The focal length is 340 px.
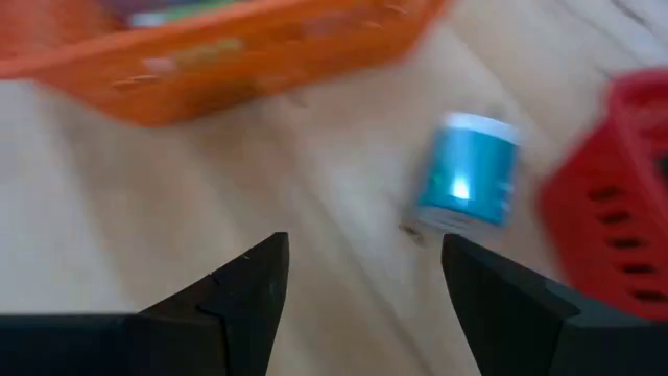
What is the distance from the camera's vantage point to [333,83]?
6.00 inches

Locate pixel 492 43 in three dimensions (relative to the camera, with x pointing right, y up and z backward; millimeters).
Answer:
(74, 69, -159)

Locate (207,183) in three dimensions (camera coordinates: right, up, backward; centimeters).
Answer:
(-5.2, 0.3, -13.8)

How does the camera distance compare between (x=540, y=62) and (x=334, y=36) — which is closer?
(x=334, y=36)

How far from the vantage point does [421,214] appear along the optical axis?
0.127 m

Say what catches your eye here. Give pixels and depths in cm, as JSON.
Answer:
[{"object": "red basket", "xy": [616, 198], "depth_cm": 8.8}, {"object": "orange basket", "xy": [210, 63], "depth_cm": 11.5}]

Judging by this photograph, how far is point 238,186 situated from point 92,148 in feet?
0.215

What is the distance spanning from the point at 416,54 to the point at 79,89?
0.133m

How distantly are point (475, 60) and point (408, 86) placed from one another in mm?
35

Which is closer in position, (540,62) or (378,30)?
(378,30)

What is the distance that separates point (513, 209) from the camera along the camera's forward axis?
5.34 inches

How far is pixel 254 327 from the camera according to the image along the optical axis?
7.4cm

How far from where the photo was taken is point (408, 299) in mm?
125

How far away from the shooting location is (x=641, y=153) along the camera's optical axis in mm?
80

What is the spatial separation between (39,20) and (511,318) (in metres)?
0.160

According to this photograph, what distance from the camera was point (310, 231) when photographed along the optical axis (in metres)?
0.133

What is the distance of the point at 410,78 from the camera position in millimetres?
153

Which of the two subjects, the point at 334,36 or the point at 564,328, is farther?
the point at 334,36
